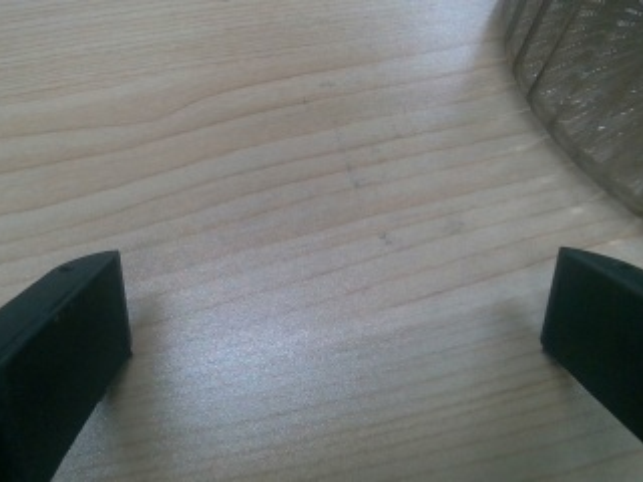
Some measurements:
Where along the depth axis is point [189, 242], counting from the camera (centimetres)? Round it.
11
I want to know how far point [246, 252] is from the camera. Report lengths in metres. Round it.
0.11
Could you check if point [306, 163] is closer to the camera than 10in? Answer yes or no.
yes
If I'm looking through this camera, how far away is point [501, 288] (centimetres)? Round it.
11
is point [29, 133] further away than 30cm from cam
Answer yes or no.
no
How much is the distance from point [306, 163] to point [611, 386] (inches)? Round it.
3
